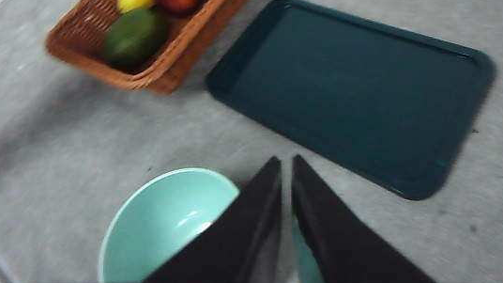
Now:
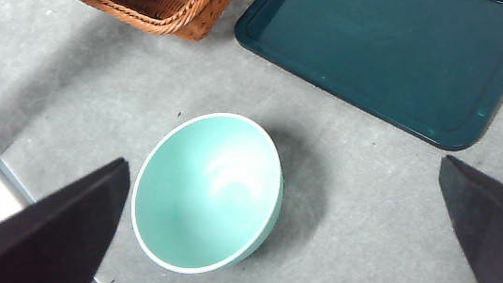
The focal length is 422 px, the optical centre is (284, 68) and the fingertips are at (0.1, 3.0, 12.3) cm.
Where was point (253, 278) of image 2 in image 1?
out of view
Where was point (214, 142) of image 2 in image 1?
[184, 197]
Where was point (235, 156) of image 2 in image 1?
[205, 210]
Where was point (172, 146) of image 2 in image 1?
[141, 202]
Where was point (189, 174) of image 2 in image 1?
[158, 230]
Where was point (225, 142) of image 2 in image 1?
[195, 197]
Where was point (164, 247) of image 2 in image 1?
out of view
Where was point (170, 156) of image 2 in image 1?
[139, 213]
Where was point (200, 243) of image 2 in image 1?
out of view
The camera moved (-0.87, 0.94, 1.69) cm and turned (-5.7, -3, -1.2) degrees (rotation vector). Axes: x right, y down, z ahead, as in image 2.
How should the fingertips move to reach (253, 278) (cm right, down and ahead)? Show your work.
In image 1: out of view, so can't triangulate
Depth: about 32.8 cm
Right of the camera: about -2.3 cm
Down from the camera: about 16.2 cm
Offset = (right, down, depth) - fingertips = (-2.3, 16.2, 32.8) - (0.1, 3.0, 12.3) = (-2.4, 13.2, 20.5) cm
Between the fingers? no
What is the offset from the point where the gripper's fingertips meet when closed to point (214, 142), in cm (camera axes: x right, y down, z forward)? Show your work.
In image 1: (184, 197)
Lens distortion: small
Corrected for the turn = (184, 197) rotated by (5.7, 3, 1.2) degrees = (207, 149)
Disparity in x = 207 - 214 = -7 px, too small to triangulate
Depth: about 36.8 cm
Right of the camera = (x - centre x) * depth / focal length = (214 - 284) * 36.8 / 422 = -6.1 cm
Down from the camera = (y - centre y) * depth / focal length = (142 - 68) * 36.8 / 422 = 6.5 cm
Offset = (right, down, depth) - fingertips = (-6.1, 6.5, 36.8) - (0.1, 3.0, 12.3) = (-6.2, 3.5, 24.5) cm
Between the fingers? no
